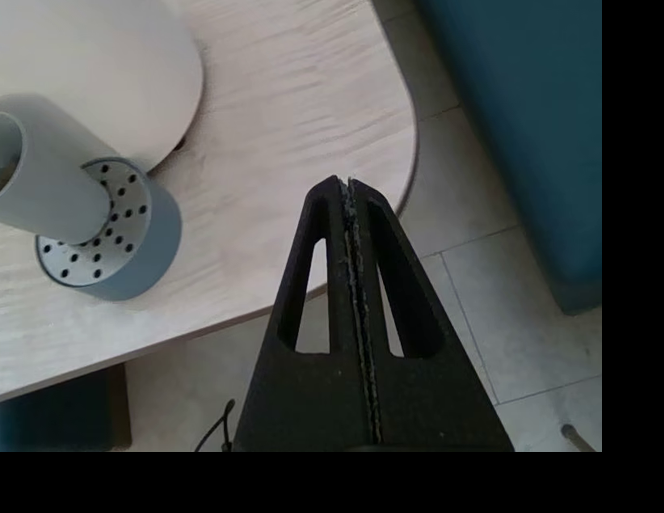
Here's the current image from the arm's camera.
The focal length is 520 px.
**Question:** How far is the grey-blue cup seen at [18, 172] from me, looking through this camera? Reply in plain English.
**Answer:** From the viewpoint of this photo, the grey-blue cup seen at [18, 172] is 350mm away.

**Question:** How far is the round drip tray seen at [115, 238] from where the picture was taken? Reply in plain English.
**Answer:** The camera is separated from the round drip tray seen at [115, 238] by 442mm.

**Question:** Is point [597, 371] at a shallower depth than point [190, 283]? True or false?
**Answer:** False

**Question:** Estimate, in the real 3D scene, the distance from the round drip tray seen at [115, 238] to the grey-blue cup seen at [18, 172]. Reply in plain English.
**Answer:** The actual distance between the round drip tray seen at [115, 238] and the grey-blue cup seen at [18, 172] is close to 109mm.

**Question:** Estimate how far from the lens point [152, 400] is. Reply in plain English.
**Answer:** The range from the camera to point [152, 400] is 1242mm.

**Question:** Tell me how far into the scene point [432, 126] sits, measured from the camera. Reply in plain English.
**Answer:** From where the picture was taken, point [432, 126] is about 1267mm away.

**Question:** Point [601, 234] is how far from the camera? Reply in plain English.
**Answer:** As far as I can tell, point [601, 234] is 667mm from the camera.

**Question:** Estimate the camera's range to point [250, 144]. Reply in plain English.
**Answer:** From the viewpoint of this photo, point [250, 144] is 492mm away.

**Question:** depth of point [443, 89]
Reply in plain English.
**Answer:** From the viewpoint of this photo, point [443, 89] is 1289mm away.

